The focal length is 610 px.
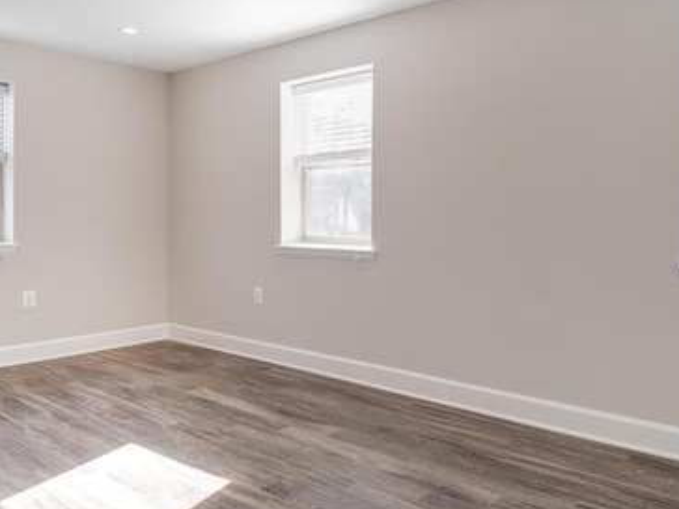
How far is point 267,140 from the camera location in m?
4.64

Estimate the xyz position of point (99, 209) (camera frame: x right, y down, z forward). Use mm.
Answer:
(-1956, -379, 5113)

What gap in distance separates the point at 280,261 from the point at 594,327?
235 centimetres

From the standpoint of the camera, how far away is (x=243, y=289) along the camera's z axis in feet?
16.1

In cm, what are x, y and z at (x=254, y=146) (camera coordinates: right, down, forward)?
(-65, -85, 475)

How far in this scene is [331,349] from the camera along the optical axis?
4.27m

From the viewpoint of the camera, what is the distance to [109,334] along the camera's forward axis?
17.2ft

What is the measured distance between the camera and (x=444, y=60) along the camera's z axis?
138 inches

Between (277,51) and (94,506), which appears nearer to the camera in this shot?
(94,506)

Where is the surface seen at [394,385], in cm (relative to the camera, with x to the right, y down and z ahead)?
(35, 81, 387)

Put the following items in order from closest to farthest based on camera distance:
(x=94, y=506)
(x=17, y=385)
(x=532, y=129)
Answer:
1. (x=94, y=506)
2. (x=532, y=129)
3. (x=17, y=385)

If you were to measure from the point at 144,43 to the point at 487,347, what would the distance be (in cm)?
330

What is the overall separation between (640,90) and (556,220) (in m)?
0.75

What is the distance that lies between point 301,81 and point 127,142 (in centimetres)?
176

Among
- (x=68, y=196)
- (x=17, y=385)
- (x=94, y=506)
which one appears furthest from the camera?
(x=68, y=196)

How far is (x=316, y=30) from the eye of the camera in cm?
418

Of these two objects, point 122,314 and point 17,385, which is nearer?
point 17,385

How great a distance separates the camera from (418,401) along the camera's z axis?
12.0 ft

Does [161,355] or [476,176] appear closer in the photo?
[476,176]

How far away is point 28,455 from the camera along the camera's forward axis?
2.96 m

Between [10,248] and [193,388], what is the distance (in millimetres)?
1823

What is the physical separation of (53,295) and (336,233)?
7.56ft

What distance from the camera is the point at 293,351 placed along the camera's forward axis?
4.51m
